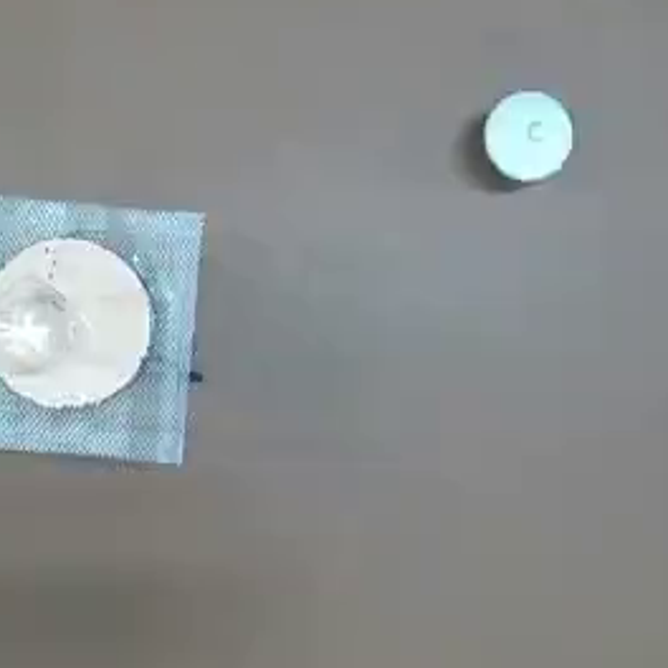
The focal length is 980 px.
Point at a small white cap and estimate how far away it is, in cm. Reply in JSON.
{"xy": [527, 125], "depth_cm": 58.4}
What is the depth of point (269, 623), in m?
0.617
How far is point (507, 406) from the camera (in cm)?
61.7
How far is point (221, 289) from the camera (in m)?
0.617
